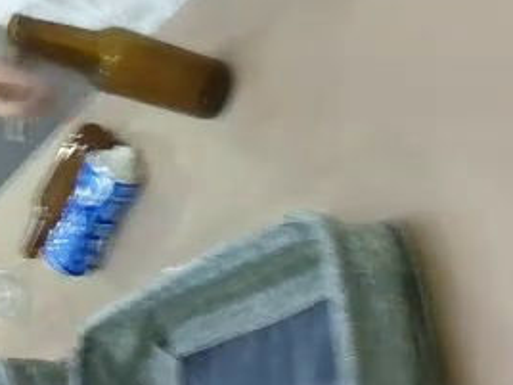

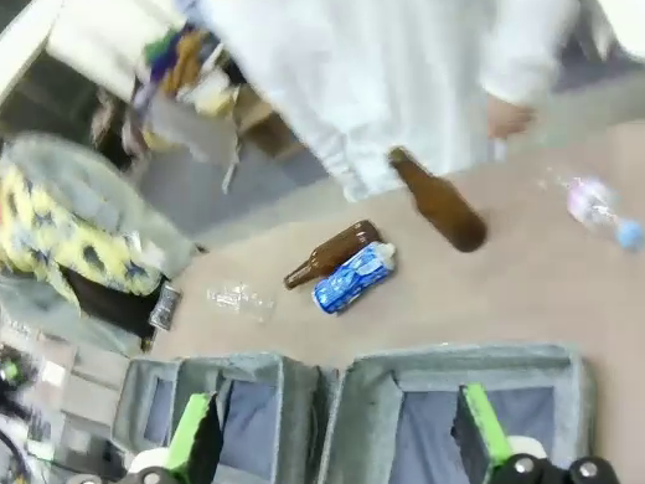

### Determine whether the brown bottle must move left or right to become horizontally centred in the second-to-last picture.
right

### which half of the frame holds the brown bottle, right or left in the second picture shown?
right

